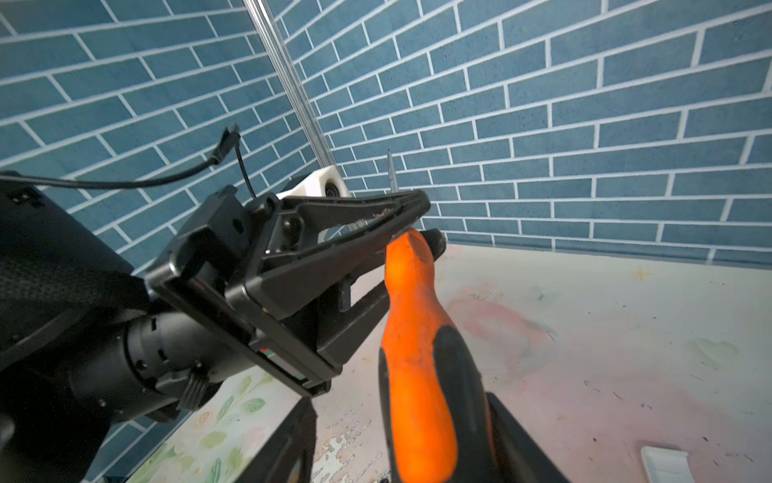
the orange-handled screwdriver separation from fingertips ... 0.033 metres
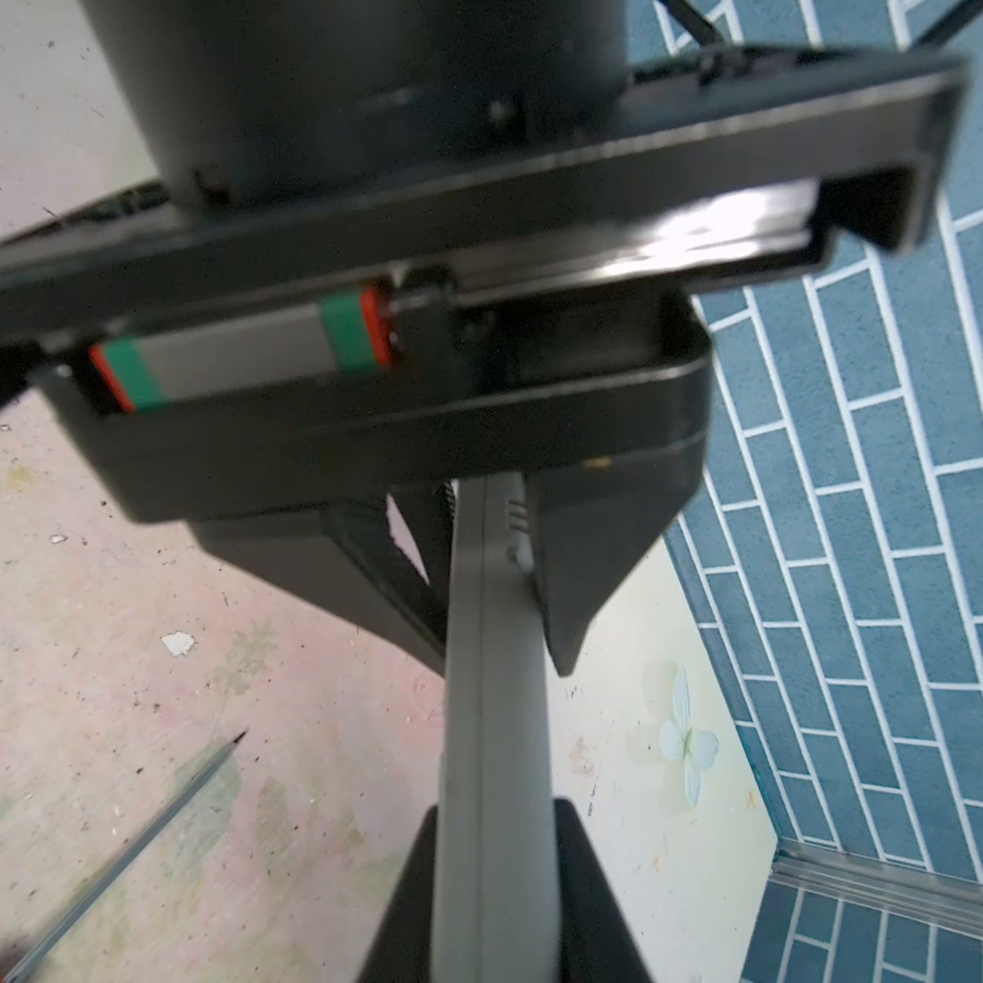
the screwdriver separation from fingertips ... 0.205 metres
